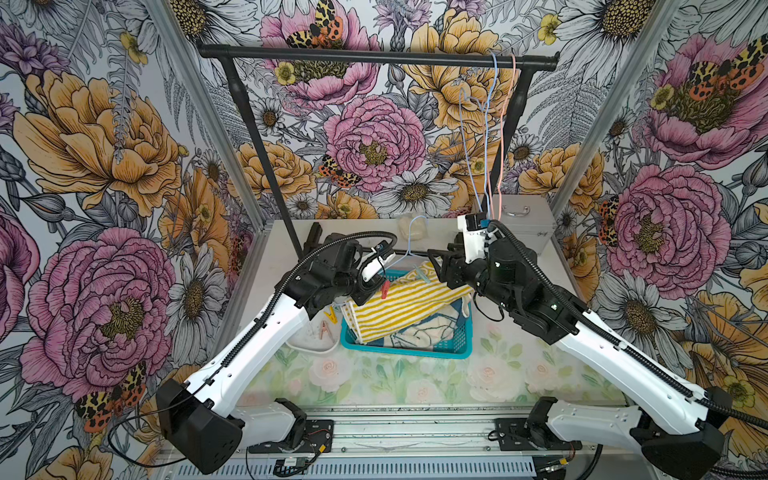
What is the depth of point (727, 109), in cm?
61.0
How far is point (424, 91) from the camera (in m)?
0.890
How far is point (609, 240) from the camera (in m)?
0.939
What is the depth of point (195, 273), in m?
0.871
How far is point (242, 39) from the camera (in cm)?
78.9
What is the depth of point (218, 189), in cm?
98.9
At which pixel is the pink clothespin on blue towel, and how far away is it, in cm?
(324, 326), 93.3 cm
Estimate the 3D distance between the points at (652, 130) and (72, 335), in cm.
134.3
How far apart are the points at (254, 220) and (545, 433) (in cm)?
117.9
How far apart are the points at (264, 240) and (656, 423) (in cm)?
120.2
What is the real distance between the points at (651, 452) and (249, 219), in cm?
128.1
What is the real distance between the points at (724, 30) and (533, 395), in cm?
91.1
